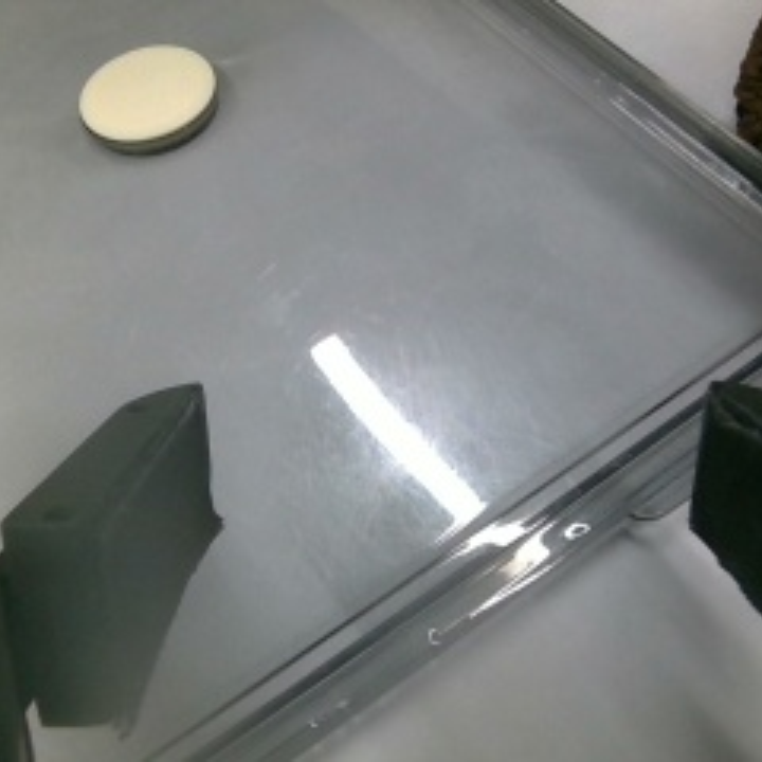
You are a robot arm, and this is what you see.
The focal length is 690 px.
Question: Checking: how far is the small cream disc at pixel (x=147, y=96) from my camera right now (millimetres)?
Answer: It's 175 millimetres away.

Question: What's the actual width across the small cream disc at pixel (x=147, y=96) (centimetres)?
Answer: Looks like 3.6 centimetres.

